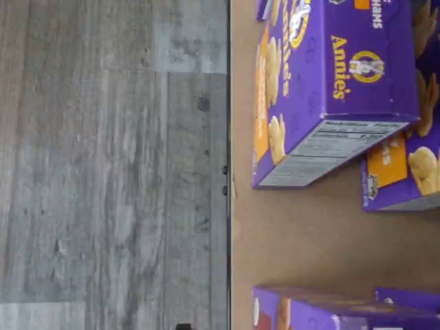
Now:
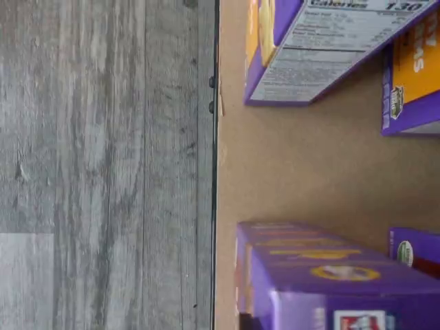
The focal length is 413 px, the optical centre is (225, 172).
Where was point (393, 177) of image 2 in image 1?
[375, 246]
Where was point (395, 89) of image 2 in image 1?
[370, 176]
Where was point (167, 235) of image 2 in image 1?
[184, 301]
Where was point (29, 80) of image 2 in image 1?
[70, 170]
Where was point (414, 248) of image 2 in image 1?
[395, 302]
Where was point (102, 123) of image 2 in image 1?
[130, 204]
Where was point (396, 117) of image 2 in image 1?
[373, 197]
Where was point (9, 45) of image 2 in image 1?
[55, 141]
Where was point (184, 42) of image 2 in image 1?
[198, 138]
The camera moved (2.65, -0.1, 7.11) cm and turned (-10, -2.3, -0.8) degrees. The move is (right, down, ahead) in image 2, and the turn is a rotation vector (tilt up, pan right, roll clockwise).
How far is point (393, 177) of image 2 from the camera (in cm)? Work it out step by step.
Match in image 1: (375, 246)
Lens distortion: small
Without the rotation = (375, 246) rotated by (10, 2.3, 0.8) degrees = (391, 176)
Disparity in x = 391 - 393 = -2 px, too small to triangulate
Estimated depth ~ 31.0 cm
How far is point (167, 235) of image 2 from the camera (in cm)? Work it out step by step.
Match in image 1: (184, 301)
Lens distortion: small
Without the rotation = (184, 301) rotated by (10, 2.3, 0.8) degrees = (201, 225)
Disparity in x = 201 - 167 = 34 px
Pixels from centre = 201 - 225 = -24 px
Depth = (focal length * move right - pixels from centre * move ahead) / disparity = (413 * 2.65 - (-24) * 7.11) / 34 = (1094.45 - (-170.64)) / 34 = 1265.09 / 34 = 37.2 cm
